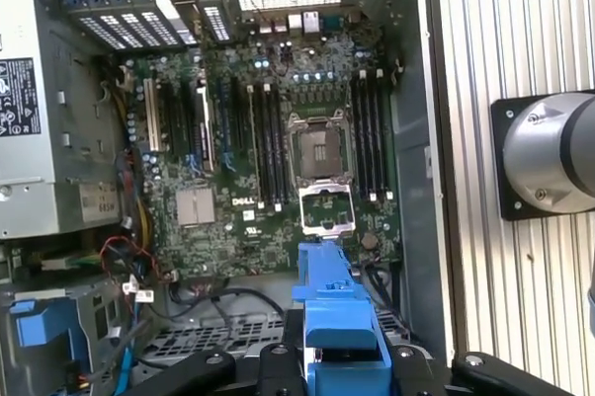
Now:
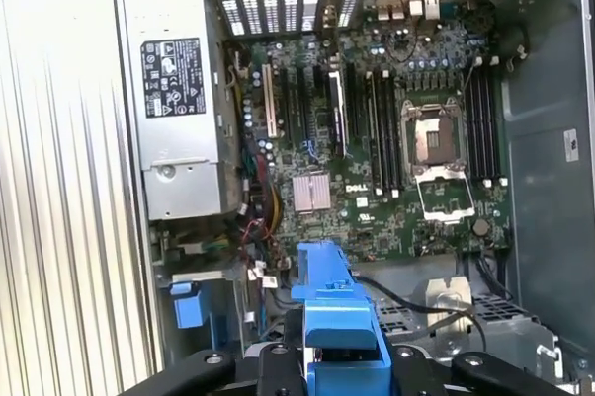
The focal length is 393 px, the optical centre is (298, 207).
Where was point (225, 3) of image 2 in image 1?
[83, 20]
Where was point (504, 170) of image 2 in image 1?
[393, 183]
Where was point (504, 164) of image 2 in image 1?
[393, 177]
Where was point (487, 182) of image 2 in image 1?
[372, 195]
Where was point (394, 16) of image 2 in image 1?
[277, 29]
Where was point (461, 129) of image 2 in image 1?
[348, 142]
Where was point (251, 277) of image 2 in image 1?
[126, 292]
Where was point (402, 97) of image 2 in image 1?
[289, 110]
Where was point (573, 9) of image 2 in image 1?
[417, 26]
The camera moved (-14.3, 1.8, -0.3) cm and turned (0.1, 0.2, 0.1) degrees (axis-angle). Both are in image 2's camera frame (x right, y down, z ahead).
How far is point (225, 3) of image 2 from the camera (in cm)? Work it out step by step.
In image 1: (83, 20)
Lens distortion: small
Corrected for the turn = (83, 20) rotated by (-0.1, -0.2, -0.1) degrees = (81, 21)
Disparity in x = 81 − 225 = -144 px
Pixels from centre = 81 − 298 = -217 px
Depth = (focal length × move right − pixels from centre × move ahead) ÷ disparity = (393 × (-14.3) − (-217) × (-0.3)) ÷ (-144) = (-5619.9 − 65.1) ÷ (-144) = -5685 ÷ (-144) = 39.5 cm
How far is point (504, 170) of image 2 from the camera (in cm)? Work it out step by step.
In image 1: (393, 183)
Lens distortion: small
Corrected for the turn = (393, 183) rotated by (-0.1, -0.2, -0.1) degrees = (391, 184)
Disparity in x = 391 − 504 = -113 px
Pixels from centre = 391 − 298 = 93 px
Depth = (focal length × move right − pixels from centre × move ahead) ÷ disparity = (393 × (-14.3) − 93 × (-0.3)) ÷ (-113) = (-5619.9 − (-27.9)) ÷ (-113) = -5592 ÷ (-113) = 49.5 cm
